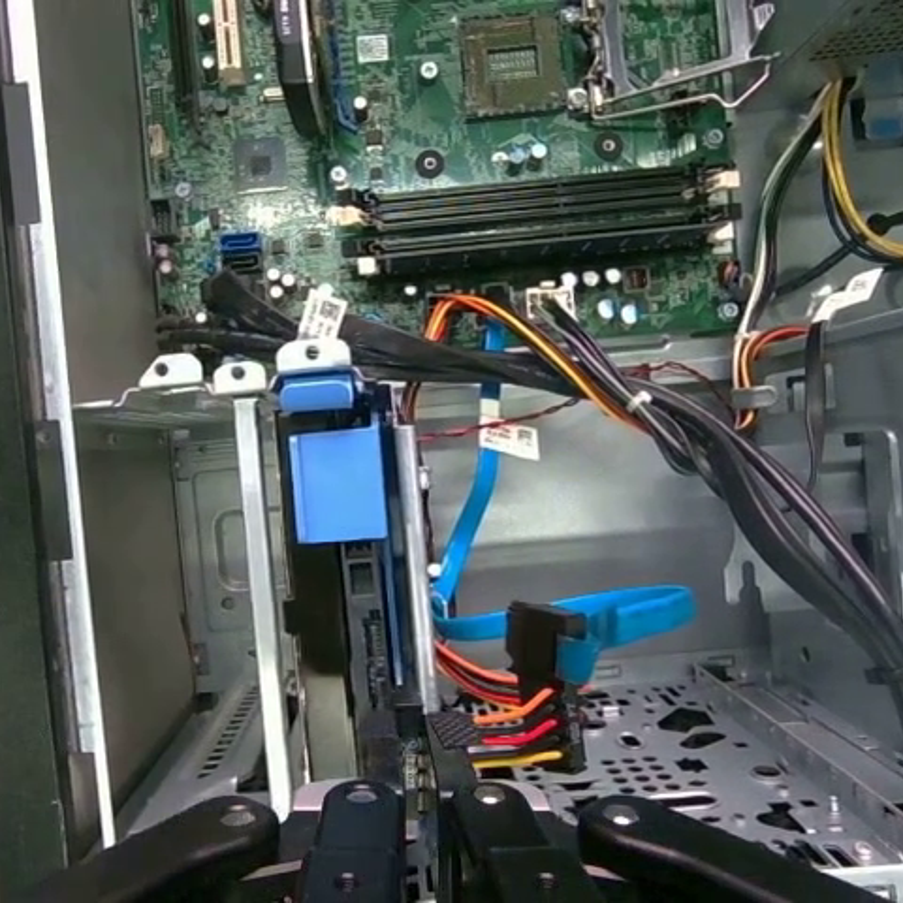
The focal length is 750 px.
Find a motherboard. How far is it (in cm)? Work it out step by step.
Location: (379, 155)
Opposite edges: (147, 169), (730, 169)
Apparent span = 730 - 147 = 583 px
Real span ~ 24.1 cm
Distance = focal length * real span / apparent span = 750 * 24.1 / 583 = 31.0 cm
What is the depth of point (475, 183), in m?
0.314
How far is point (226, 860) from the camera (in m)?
0.100
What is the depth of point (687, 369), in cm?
31.4
